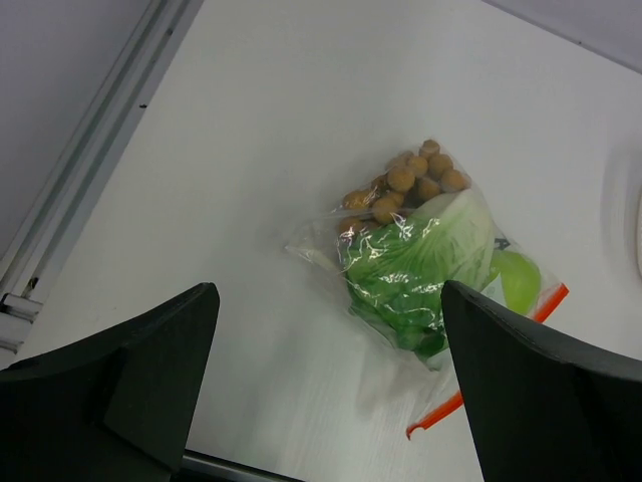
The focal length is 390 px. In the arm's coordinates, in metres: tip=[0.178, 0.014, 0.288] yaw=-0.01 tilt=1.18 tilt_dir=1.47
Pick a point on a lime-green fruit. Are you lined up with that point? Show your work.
Lime-green fruit: at (520, 273)
Where the gripper would land if lowered vertically: (270, 336)
Gap right in the picture ≈ 0.241 m
Gap up in the picture ≈ 0.061 m
Picture right, in the arm's axes = (cos(yaw), sin(yaw)) = (cos(-0.01), sin(-0.01)) = (1.000, -0.010)
Picture up, in the arm's axes = (-sin(yaw), cos(yaw)) = (0.010, 1.000)
Move = gap right × picture right + gap up × picture up = 0.241 × (1.000, -0.010) + 0.061 × (0.010, 1.000) = (0.242, 0.059) m
Target = tip + move = (0.178, 0.014) + (0.242, 0.059) = (0.420, 0.073) m
Length of the move = √(0.242² + 0.059²) = 0.249 m
Lined up (within 0.02 m)? 0.249 ≥ 0.02, so no
